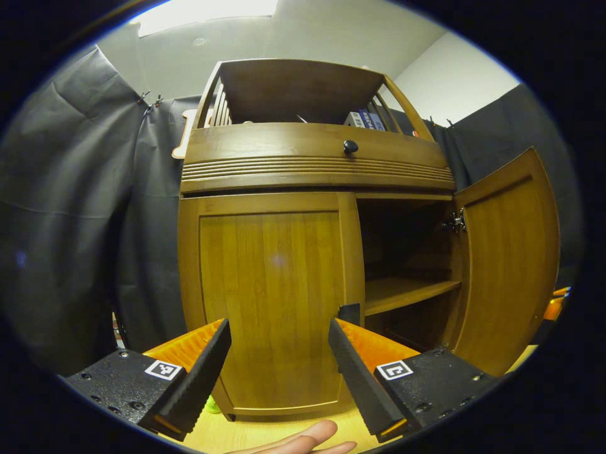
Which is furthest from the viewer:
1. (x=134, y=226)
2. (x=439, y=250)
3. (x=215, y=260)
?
(x=134, y=226)

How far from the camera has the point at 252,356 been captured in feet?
0.72

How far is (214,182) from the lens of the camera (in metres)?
0.25

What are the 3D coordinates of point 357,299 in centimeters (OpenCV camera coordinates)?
(7.7, 11.2, 25.2)

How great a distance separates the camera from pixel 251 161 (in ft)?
0.87

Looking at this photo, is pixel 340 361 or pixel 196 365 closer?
pixel 196 365

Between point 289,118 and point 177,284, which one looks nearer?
point 177,284

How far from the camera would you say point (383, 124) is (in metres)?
0.53

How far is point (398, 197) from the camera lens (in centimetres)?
30.3

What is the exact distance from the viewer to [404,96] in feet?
1.28

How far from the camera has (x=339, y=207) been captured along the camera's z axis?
0.883 ft

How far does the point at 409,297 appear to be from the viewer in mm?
283

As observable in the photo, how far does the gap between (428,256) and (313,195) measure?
0.35 metres

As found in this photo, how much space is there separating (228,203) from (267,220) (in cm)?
5.7

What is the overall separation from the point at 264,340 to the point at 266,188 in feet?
0.77

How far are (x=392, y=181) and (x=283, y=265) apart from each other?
22.4cm

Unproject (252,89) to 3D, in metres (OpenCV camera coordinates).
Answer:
(-0.144, -0.499, 0.487)

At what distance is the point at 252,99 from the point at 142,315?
33.42 inches

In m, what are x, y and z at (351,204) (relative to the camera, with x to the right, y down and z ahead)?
(0.068, -0.035, 0.274)

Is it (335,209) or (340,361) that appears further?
(335,209)

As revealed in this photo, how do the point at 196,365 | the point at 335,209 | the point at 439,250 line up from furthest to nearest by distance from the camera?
the point at 439,250 → the point at 335,209 → the point at 196,365

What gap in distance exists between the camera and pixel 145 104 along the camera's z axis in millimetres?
495

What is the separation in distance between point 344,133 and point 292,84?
1.271 feet
